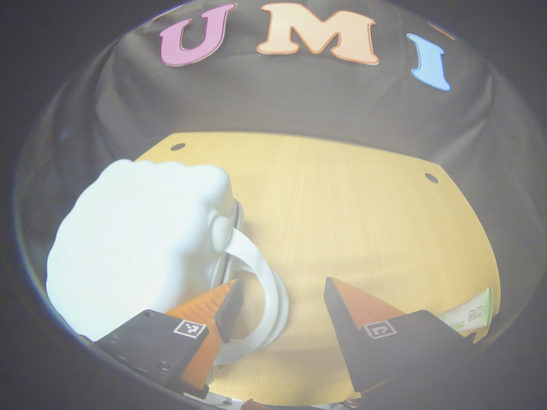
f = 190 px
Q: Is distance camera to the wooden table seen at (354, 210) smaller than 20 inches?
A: yes
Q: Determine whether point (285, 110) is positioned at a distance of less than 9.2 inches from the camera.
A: no
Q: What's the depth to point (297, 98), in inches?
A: 17.9 inches
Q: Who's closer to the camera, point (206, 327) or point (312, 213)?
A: point (206, 327)
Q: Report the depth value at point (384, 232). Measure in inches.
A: 11.4 inches
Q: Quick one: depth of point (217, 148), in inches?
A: 20.9 inches
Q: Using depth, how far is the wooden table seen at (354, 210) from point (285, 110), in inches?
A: 16.0 inches
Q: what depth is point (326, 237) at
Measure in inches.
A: 11.4 inches
